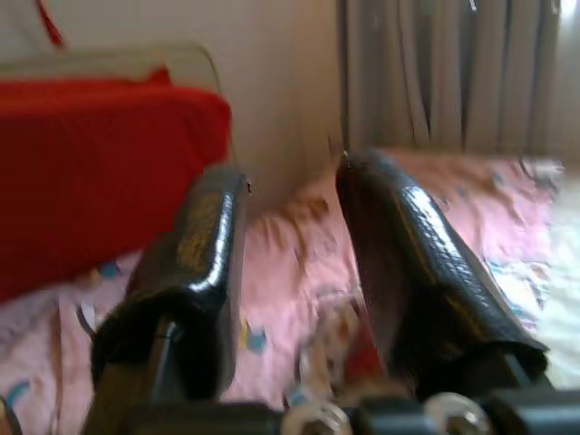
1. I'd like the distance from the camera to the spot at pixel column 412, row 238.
about 6.3 centimeters
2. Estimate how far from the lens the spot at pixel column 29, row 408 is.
about 50.2 centimeters
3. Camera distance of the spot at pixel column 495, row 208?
about 94.2 centimeters
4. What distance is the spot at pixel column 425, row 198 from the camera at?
about 6.9 centimeters
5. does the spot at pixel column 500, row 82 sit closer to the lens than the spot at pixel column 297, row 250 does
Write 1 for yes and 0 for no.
0
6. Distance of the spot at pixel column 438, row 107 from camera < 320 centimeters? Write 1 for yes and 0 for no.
1
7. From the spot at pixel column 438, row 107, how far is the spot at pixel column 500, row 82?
about 20.8 centimeters
